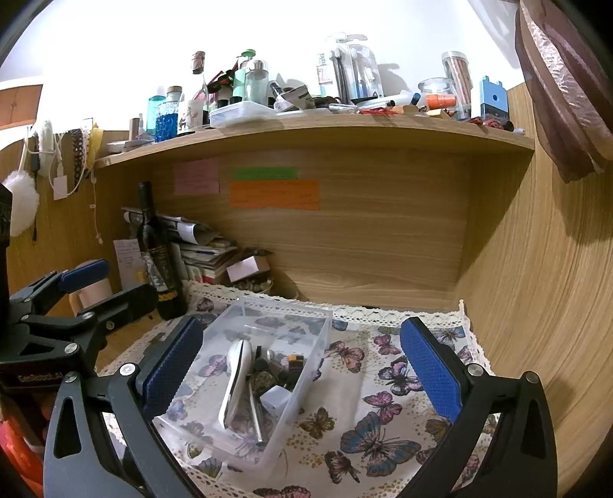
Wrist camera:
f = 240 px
Relative to the camera, the spot at (337, 89) sits at a depth of 0.35 m.
The scene depth at the spot at (427, 233) is 0.43 m.
The spot at (222, 134) sits 0.26 m from the camera.
The estimated depth of the spot at (117, 252) from the camera is 0.44 m.
The distance from the camera to the spot at (489, 152) is 0.25 m.
As far as I can tell, the spot at (225, 204) is 0.53 m from the camera.
The camera's distance to the spot at (184, 276) comes out to 0.47 m.
As the crow flies, the spot at (184, 276) to the spot at (222, 134) is 0.33 m.
